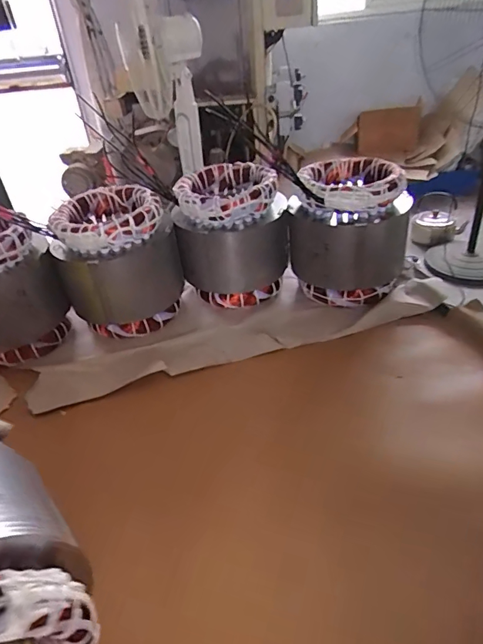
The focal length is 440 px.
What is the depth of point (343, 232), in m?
0.519
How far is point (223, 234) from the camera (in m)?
0.558
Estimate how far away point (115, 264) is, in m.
0.526
